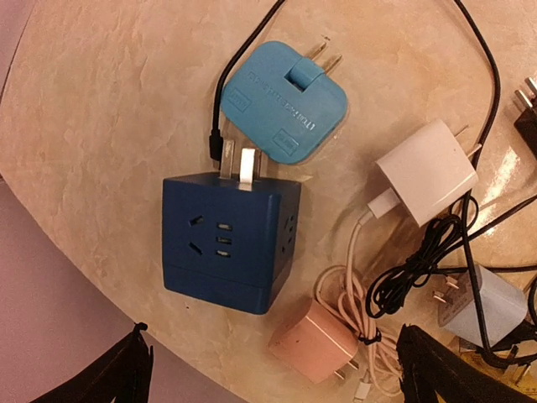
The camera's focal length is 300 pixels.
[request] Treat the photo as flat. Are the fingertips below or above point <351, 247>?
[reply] below
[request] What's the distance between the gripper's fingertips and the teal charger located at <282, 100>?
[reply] 12.5 cm
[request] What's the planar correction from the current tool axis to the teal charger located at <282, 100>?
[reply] right by 0.6 cm / up by 6.8 cm
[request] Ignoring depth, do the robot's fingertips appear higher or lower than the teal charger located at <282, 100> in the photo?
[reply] lower
